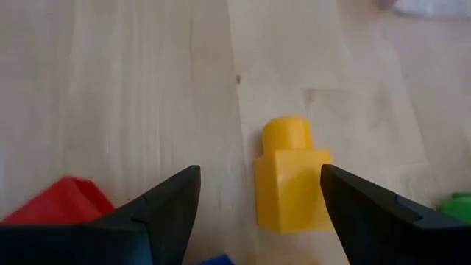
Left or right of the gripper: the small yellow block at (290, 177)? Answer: Right.
